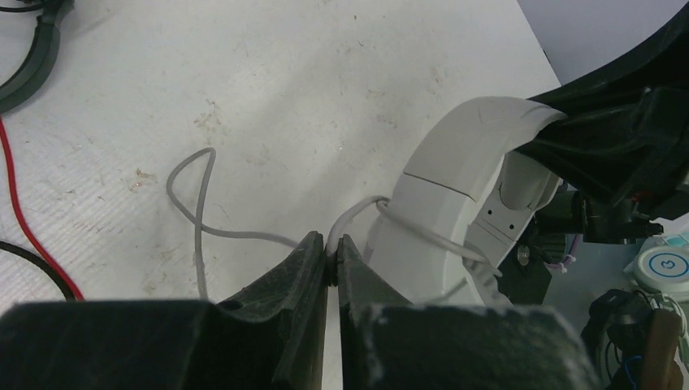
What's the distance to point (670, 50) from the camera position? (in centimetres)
Approximately 14.2 cm.
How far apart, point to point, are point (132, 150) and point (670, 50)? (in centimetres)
Approximately 31.3 cm.
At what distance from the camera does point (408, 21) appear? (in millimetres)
Approximately 423 mm.
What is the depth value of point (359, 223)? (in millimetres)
Approximately 364 mm.
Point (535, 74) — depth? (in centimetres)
Approximately 57.0 cm.
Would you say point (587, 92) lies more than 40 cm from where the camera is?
No.
